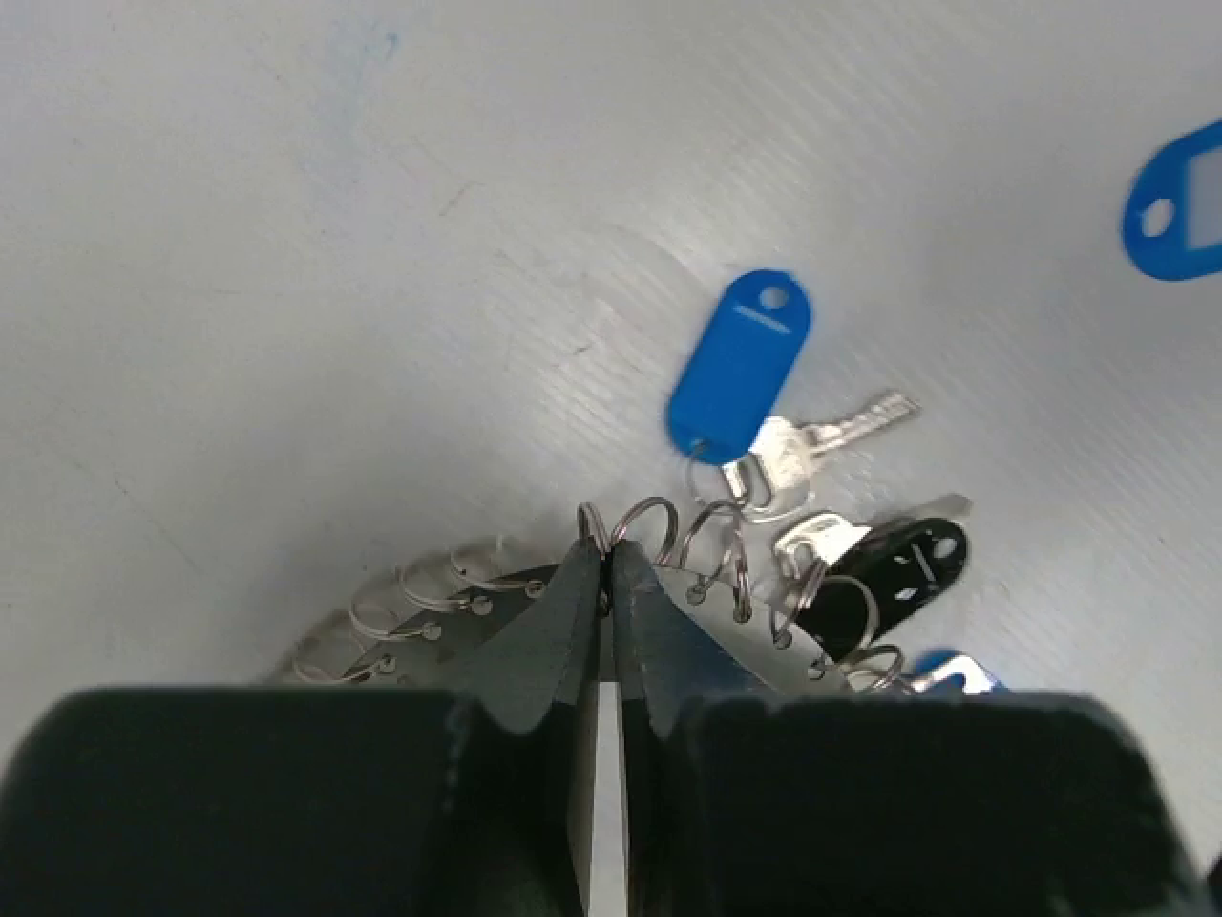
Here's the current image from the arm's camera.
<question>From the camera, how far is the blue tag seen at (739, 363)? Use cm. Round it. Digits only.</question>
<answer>17</answer>
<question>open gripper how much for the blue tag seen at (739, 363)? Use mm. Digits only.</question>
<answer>22</answer>
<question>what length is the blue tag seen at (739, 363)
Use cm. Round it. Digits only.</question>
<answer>5</answer>
